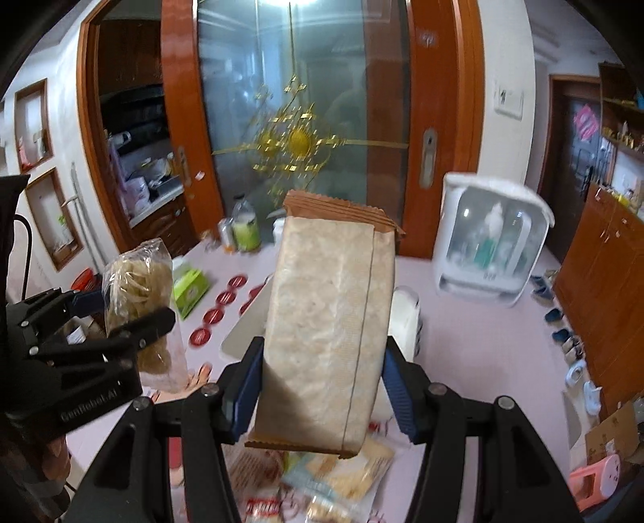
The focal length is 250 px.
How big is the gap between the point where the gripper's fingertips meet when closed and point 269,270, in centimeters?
59.1

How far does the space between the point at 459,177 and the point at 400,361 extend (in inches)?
19.18

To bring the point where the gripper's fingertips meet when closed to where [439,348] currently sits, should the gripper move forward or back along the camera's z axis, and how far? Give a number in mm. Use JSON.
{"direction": "forward", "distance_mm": 330}

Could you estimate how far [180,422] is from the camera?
6.3cm

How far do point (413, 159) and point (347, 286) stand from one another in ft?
1.936

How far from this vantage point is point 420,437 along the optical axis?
64 mm

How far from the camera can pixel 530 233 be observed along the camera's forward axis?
386 millimetres

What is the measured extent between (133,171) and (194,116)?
1.335m

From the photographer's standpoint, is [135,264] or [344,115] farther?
[344,115]

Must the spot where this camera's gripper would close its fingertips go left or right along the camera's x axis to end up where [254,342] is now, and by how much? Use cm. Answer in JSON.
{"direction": "left", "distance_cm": 3.3}

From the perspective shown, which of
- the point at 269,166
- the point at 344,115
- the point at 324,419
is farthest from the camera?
the point at 269,166

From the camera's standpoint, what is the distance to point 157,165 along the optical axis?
1351 mm

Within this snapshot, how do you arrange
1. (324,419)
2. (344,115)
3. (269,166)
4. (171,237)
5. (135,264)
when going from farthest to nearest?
(171,237), (269,166), (344,115), (135,264), (324,419)

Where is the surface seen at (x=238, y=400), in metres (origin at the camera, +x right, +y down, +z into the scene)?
(-0.029, 0.043, 0.074)

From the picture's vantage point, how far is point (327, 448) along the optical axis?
0.310 feet

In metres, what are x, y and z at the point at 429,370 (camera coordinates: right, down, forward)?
(0.208, 0.182, 0.423)

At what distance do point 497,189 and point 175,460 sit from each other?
80.6 cm

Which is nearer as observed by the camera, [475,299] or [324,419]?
[324,419]

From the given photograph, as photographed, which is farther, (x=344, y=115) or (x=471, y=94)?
(x=344, y=115)

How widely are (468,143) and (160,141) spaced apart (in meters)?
2.350

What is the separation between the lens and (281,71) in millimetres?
480

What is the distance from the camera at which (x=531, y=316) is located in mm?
486

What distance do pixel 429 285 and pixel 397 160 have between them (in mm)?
346

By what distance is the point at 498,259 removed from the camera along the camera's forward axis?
46.5 centimetres

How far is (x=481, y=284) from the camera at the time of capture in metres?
0.488

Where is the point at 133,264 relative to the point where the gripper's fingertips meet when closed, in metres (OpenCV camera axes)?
(-0.138, -0.045, 0.009)

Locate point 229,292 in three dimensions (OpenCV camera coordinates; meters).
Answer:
(-0.252, 0.041, 0.629)
